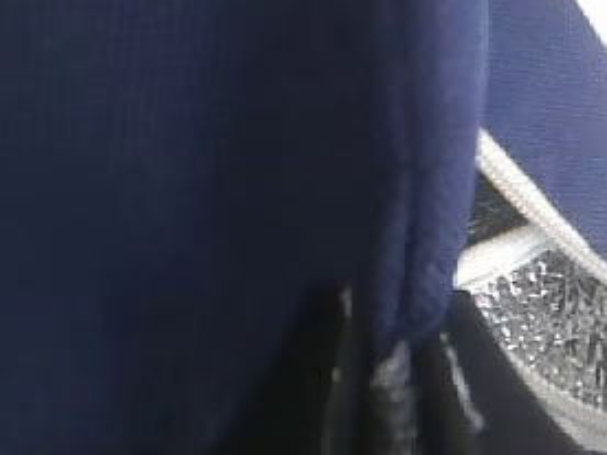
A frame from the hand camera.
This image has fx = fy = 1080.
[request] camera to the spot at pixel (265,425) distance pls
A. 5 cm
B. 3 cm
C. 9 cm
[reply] C
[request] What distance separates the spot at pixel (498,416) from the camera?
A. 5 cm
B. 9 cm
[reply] B
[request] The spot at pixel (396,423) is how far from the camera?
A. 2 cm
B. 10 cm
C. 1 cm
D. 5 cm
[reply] B
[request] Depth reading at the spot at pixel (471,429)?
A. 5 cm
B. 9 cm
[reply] B
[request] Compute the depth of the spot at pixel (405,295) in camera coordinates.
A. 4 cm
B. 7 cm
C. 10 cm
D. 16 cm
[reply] C
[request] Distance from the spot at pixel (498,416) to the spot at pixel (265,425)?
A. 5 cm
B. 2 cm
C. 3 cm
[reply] B
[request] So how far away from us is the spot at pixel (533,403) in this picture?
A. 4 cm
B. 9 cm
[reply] B
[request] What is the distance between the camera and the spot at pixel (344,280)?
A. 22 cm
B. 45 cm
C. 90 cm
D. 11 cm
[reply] D
